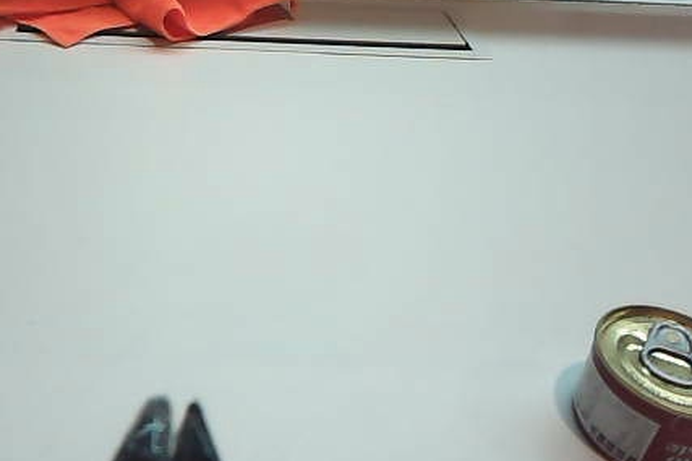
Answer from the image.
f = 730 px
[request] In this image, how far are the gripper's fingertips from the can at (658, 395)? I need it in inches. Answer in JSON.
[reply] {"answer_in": 8.7}
